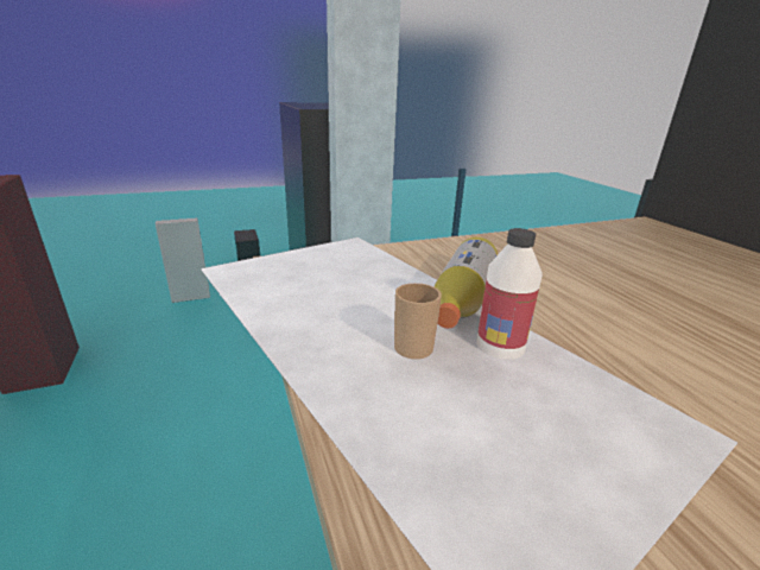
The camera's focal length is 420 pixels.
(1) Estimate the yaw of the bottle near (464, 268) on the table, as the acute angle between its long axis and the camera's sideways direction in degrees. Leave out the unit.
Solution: 68
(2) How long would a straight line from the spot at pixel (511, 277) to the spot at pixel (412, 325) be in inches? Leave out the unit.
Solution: 4.8
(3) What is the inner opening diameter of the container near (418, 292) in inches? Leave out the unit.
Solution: 1.9
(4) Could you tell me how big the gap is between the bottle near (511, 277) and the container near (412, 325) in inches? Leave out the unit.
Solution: 2.2
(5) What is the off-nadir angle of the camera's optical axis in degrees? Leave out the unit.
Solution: 64
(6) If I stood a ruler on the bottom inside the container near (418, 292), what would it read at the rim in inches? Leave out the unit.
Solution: 2.8
